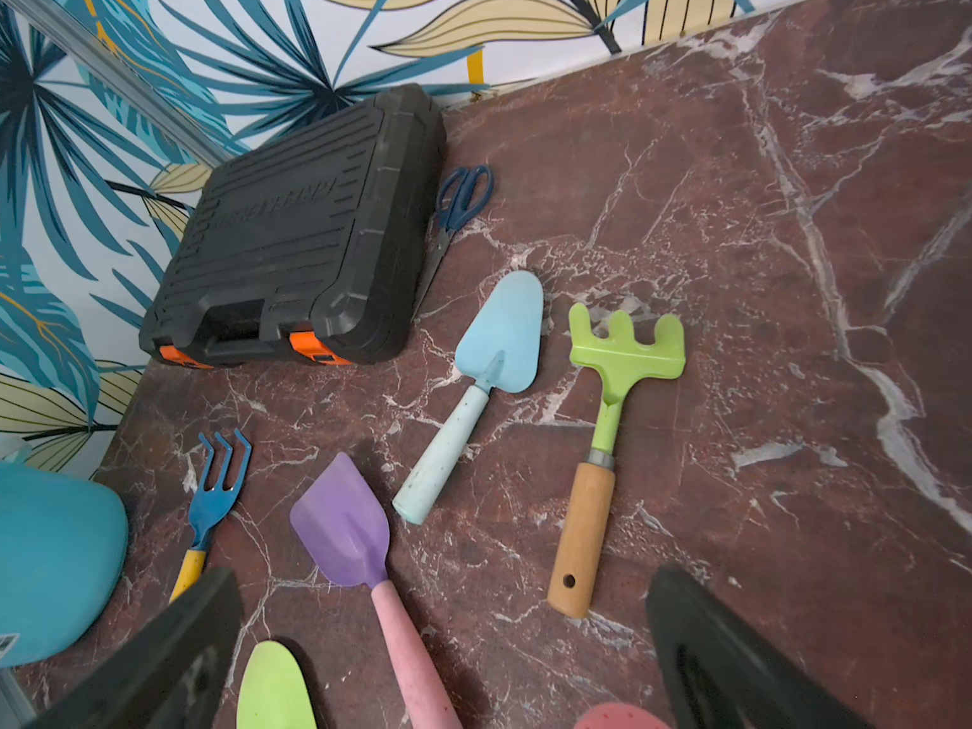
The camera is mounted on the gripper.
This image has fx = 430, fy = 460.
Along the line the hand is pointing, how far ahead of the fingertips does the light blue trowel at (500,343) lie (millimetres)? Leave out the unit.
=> 243
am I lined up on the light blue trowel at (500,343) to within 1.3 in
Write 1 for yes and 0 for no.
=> 0
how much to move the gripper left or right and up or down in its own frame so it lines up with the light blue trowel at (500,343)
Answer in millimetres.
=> 44 to the right and 63 down
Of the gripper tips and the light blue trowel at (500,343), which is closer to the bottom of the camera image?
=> the gripper tips
